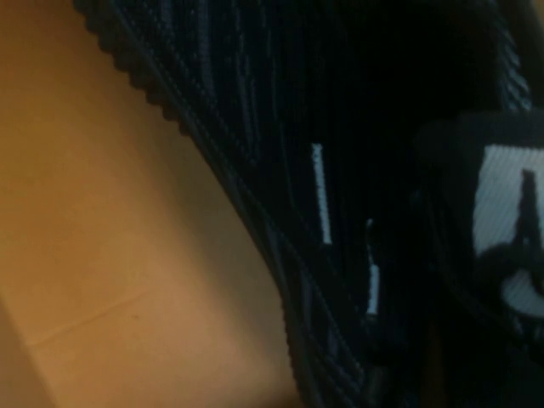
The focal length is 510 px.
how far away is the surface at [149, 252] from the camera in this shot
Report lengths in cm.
23.5 cm.
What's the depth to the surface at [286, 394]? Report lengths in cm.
26.1 cm.
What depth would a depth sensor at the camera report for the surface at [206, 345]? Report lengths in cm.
24.5 cm.
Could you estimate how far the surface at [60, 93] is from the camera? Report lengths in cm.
22.2 cm.
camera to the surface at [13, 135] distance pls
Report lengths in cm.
21.6 cm.
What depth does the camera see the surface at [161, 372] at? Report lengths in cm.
23.6 cm.
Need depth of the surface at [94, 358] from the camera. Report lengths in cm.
22.6 cm.
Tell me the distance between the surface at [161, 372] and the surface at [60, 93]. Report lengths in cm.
13.2 cm.
